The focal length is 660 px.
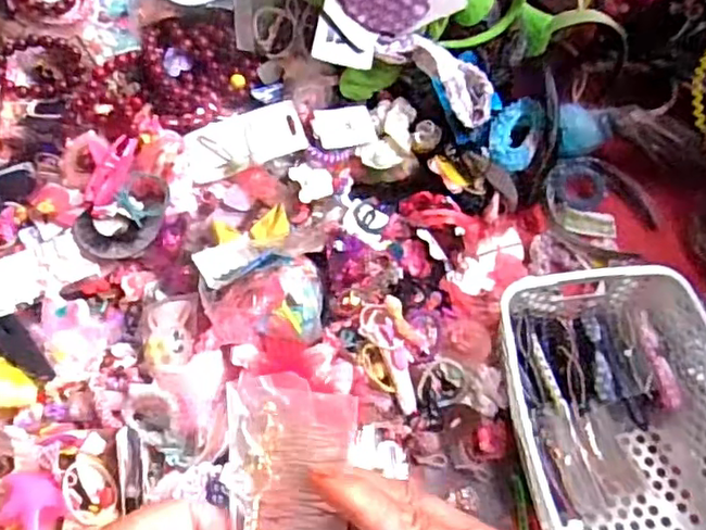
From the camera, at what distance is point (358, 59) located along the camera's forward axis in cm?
69.6

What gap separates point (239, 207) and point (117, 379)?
21.5 centimetres

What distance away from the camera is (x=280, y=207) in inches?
27.43

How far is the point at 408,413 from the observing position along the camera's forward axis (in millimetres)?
664

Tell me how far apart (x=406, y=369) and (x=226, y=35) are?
1.372ft

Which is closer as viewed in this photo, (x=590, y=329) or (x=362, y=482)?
(x=362, y=482)

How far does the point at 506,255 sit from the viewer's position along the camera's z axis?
2.601 ft

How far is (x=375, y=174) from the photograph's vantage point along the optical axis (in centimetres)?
75.1

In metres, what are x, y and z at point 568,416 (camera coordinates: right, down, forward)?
(0.208, 0.147, 0.669)

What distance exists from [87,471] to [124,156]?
0.317 meters

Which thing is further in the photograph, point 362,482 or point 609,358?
point 609,358

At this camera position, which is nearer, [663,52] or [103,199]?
[103,199]

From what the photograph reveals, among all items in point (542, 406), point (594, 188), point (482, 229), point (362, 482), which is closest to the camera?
point (362, 482)

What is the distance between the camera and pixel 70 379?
24.60 inches

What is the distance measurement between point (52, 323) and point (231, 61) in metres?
0.348

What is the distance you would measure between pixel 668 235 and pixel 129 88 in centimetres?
64.9

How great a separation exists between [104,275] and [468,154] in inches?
17.00

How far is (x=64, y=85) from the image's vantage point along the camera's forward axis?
2.236 feet

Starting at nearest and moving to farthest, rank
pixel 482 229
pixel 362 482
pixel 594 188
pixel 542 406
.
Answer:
pixel 362 482 < pixel 542 406 < pixel 482 229 < pixel 594 188

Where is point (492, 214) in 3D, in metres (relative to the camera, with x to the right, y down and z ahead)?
(0.156, -0.057, 0.760)

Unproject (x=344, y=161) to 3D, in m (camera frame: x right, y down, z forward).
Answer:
(-0.010, -0.116, 0.737)

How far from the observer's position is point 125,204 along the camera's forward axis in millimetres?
683

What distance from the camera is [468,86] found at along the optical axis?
72.8cm
